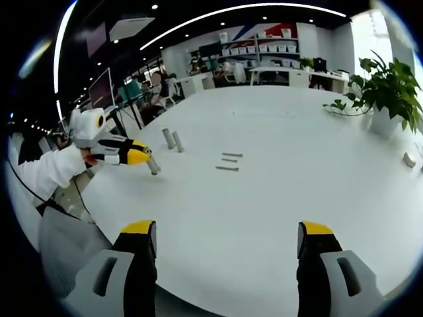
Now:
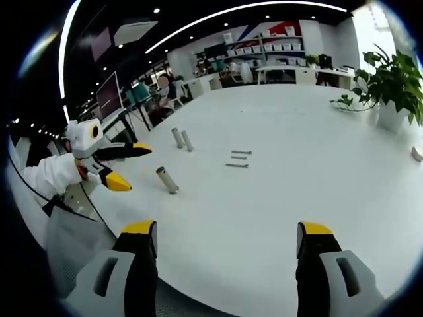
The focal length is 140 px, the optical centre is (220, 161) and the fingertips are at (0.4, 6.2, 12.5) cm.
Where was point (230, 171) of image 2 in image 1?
[222, 174]
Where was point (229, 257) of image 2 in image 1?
[224, 260]
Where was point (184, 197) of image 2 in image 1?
[177, 198]
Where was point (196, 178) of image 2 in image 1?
[188, 180]
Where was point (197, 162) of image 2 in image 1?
[189, 163]
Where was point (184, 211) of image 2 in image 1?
[177, 213]
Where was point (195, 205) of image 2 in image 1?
[188, 207]
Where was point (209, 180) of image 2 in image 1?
[200, 182]
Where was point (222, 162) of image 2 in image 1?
[213, 164]
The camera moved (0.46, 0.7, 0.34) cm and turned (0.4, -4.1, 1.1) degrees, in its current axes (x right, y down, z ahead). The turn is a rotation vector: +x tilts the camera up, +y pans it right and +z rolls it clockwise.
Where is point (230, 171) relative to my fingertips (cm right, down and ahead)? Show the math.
Match in image 1: (222, 174)
Lens distortion: small
Corrected for the turn = (222, 174) rotated by (-0.4, 4.1, -1.1) degrees = (232, 175)
Parallax in y = 175 - 171 = 4 px, too small to triangulate
Depth ≈ 29.6 cm
Right of the camera ≈ 2.2 cm
Down from the camera ≈ 2.3 cm
Offset = (right, down, depth) - fingertips = (2.2, 2.3, 29.6) - (0.4, 6.2, 12.5) = (1.8, -3.9, 17.1) cm
Between the fingers? no
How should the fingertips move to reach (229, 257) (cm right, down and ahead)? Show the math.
Match in image 1: (224, 260)
Lens distortion: too large to triangulate
Depth ≈ 16.2 cm
Right of the camera ≈ 1.3 cm
Down from the camera ≈ 13.6 cm
Offset = (right, down, depth) - fingertips = (1.3, 13.6, 16.2) - (0.4, 6.2, 12.5) = (0.9, 7.4, 3.7) cm
Between the fingers? no
